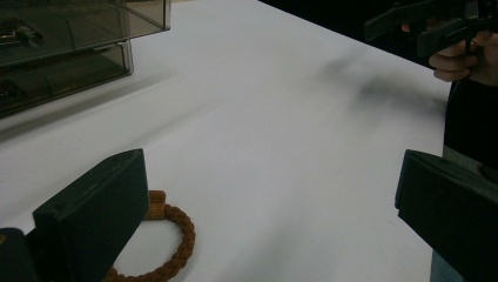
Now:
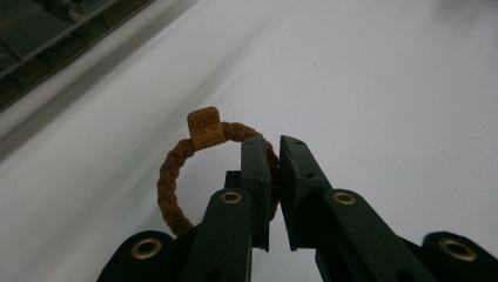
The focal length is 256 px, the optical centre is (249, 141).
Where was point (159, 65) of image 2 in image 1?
[87, 128]
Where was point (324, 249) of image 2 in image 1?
on the gripper
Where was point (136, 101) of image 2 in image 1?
[49, 155]
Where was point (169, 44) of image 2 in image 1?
[105, 114]
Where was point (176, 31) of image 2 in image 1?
[116, 105]
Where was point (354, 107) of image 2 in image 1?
[265, 182]
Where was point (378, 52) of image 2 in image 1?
[298, 139]
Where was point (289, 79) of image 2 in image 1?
[207, 152]
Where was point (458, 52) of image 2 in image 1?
[373, 146]
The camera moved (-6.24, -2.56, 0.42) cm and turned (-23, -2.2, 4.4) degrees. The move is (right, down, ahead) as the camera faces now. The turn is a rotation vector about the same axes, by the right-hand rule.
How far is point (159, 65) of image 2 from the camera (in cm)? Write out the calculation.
Same point in image 1: (87, 128)
Lens distortion: small
With the camera's turn undone = (87, 128) rotated by (23, 2.2, -4.4) degrees = (81, 32)
Shift in x = 81 - 159 = -78 px
Pixels from centre = 81 - 249 = -168 px
Depth = (focal length * move right - pixels from centre * move ahead) / shift = (256 * (-6.24) - (-168) * 0.42) / (-78) = (-1597.44 - (-70.56)) / (-78) = -1526.88 / (-78) = 19.6 cm
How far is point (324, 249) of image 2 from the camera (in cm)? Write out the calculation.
Same point in image 1: it moves with the camera, so can't triangulate
Depth: about 7.0 cm
